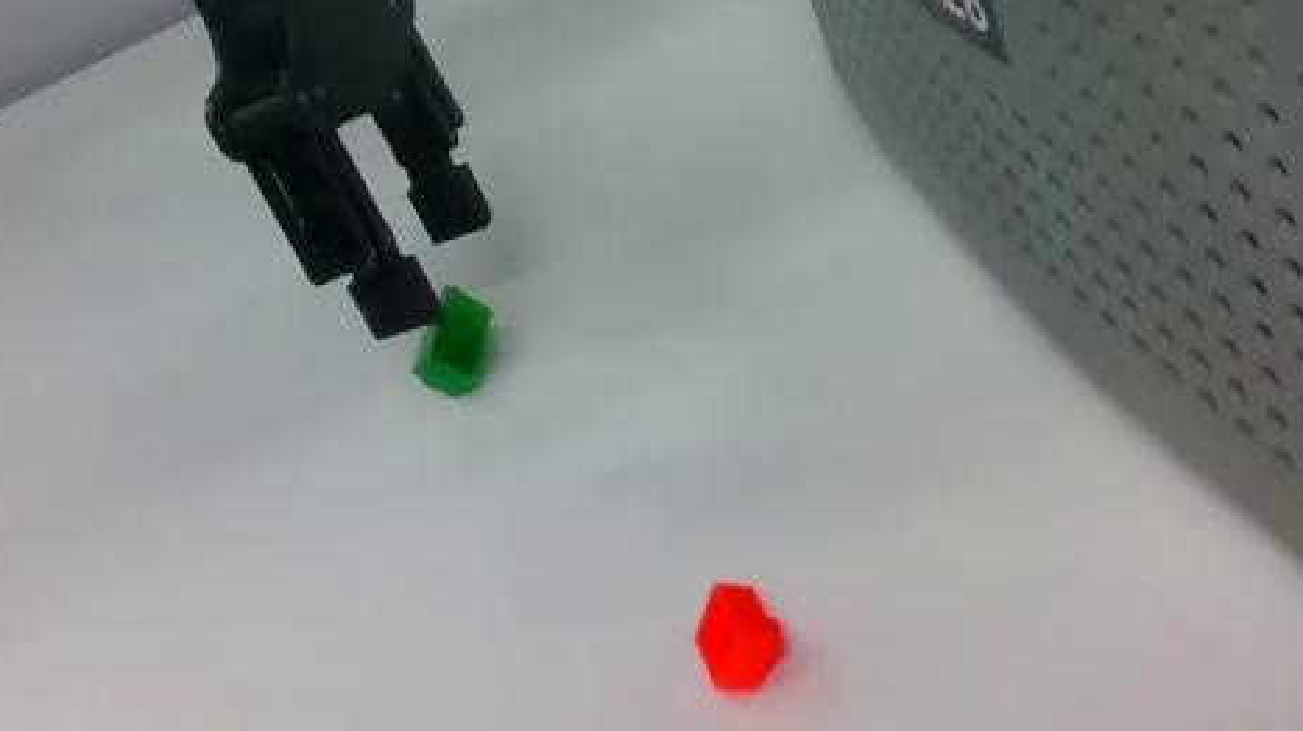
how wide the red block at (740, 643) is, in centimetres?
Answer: 1.7 centimetres
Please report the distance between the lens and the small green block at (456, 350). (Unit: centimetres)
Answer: 48.5 centimetres
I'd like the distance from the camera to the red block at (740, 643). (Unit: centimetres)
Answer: 35.9 centimetres
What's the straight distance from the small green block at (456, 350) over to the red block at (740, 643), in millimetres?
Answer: 148 millimetres
